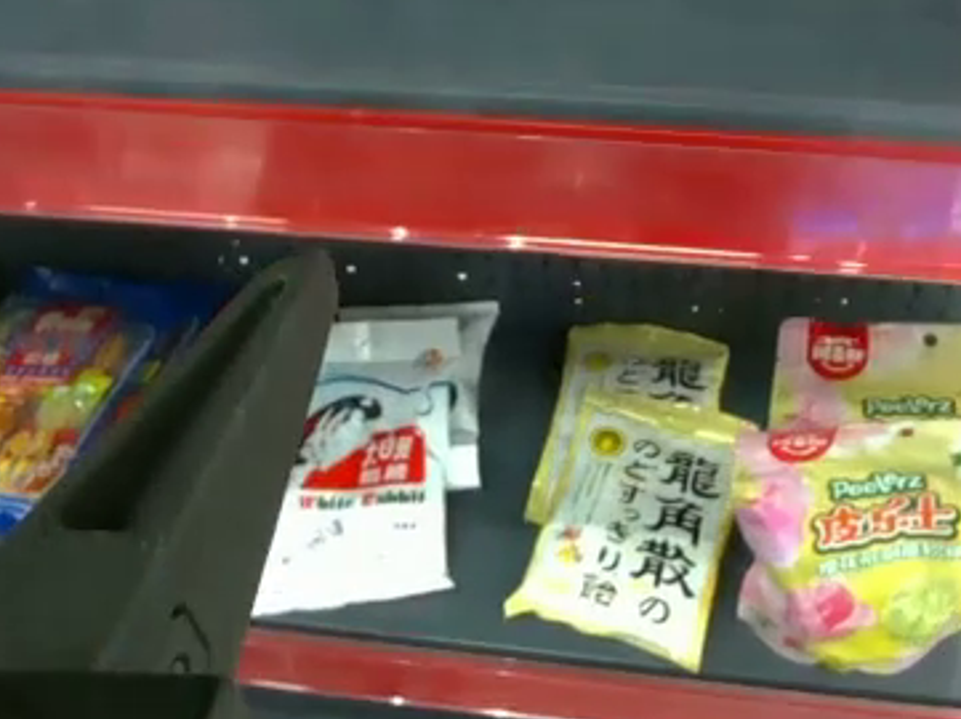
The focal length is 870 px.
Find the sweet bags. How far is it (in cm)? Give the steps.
Location: (666, 523)
Opposite edges: (558, 498), (722, 545)
Apparent span = sqrt((722 - 558)**2 + (545 - 498)**2) = 171 px
True span ~ 11.9 cm
Depth = focal length * true span / apparent span = 870 * 11.9 / 171 = 60.5 cm
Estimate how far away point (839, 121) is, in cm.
24.0
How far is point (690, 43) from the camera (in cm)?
27.1
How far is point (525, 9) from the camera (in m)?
0.293
